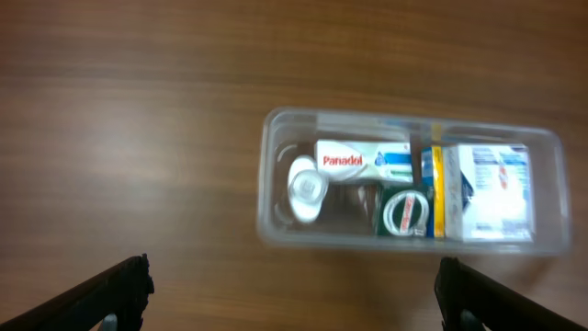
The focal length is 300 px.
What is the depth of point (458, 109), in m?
0.422
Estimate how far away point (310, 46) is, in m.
0.419
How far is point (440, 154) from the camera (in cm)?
36.9
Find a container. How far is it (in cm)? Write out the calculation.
Pixel: (266, 175)
Opposite edges: (259, 175), (568, 192)
Apparent span = √((568 − 259)² + (192 − 175)²) = 309 px
True span ≈ 43.3 cm
Distance from the camera = focal length × true span / apparent span = 300 × 43.3 / 309 = 42.0 cm
